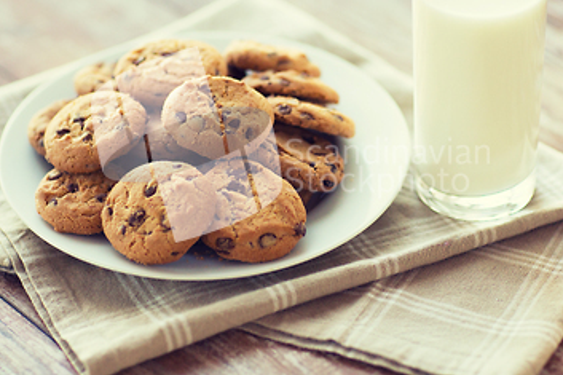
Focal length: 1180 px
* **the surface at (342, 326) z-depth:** 54.5 cm.
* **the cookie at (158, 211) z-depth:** 54.2 cm.
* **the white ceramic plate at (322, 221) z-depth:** 57.4 cm.
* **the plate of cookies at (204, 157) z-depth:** 56.2 cm.
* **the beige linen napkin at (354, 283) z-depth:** 56.4 cm.
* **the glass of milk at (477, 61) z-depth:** 55.5 cm.
